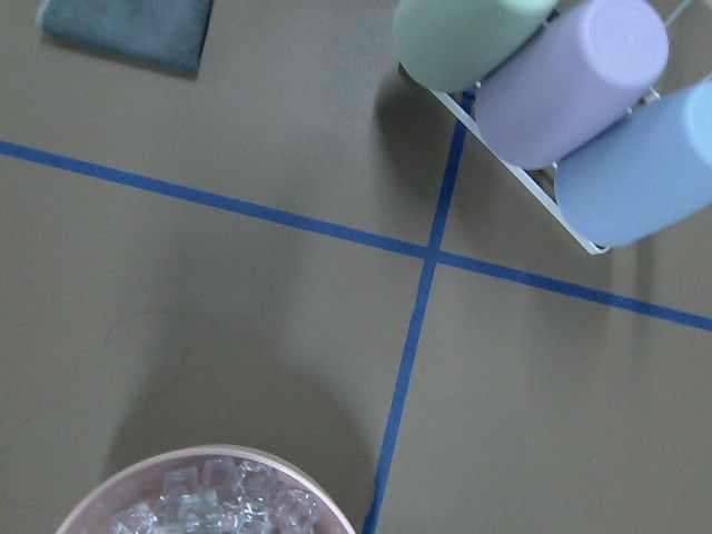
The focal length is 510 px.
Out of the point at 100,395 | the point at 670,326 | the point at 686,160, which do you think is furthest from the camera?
the point at 670,326

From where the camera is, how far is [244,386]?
385 millimetres

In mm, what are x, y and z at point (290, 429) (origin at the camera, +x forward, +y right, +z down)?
(386, -49, 124)

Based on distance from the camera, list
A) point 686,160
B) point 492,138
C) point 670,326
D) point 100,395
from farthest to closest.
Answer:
point 670,326
point 100,395
point 492,138
point 686,160

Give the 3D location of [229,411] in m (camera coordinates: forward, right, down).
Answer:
(0.383, -0.095, 0.109)

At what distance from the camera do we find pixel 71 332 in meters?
0.38

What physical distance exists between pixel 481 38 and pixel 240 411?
0.30 metres

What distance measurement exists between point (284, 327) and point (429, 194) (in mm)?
152

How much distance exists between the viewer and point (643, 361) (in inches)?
15.90

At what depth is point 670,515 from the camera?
402 millimetres

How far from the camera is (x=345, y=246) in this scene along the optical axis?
393mm

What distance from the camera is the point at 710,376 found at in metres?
0.41

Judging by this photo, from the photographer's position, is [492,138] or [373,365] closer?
[492,138]

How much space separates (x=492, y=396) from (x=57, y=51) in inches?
16.61

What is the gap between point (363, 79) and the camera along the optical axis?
0.40 metres

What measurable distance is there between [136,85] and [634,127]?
0.34 meters

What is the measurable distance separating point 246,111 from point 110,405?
0.24 meters

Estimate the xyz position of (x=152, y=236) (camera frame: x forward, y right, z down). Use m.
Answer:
(0.385, -0.153, -0.022)

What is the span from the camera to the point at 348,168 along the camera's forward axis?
39.5 cm

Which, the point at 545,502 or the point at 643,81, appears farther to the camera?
the point at 545,502

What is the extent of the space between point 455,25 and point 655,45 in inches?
3.91

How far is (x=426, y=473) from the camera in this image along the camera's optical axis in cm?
39.1

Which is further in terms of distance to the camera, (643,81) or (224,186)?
(224,186)
